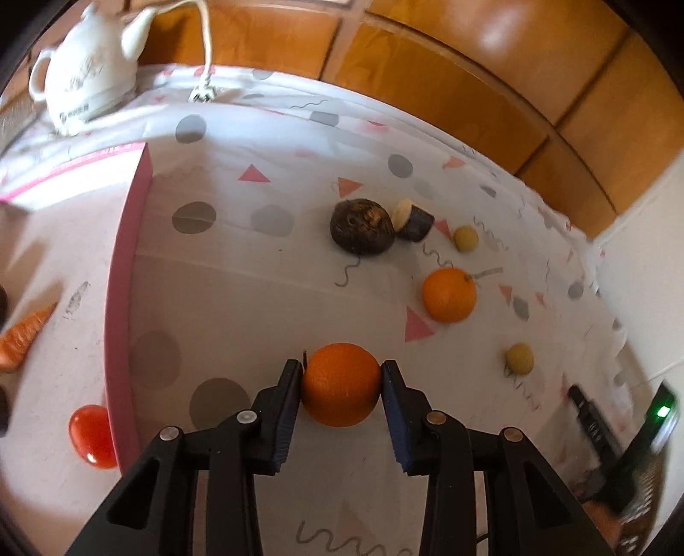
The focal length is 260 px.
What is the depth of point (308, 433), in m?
0.113
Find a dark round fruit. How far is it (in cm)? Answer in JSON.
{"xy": [362, 228], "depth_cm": 16.5}
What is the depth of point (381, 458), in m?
0.118
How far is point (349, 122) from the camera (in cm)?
22.8
